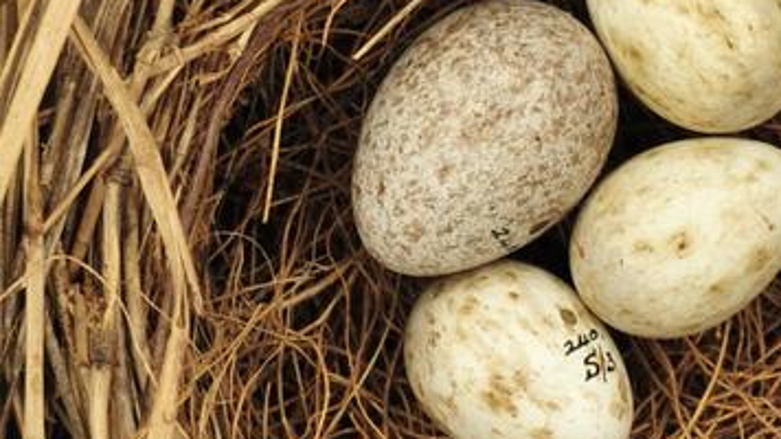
Operator: Jaw opening for the speckled pale egg @ (x=481, y=137)? Measure in inches.
Robot: 0.6 inches
Operator: distance the speckled pale egg @ (x=481, y=137) and the pale white egg @ (x=687, y=233)
Measure in inches.
Robot: 0.7 inches
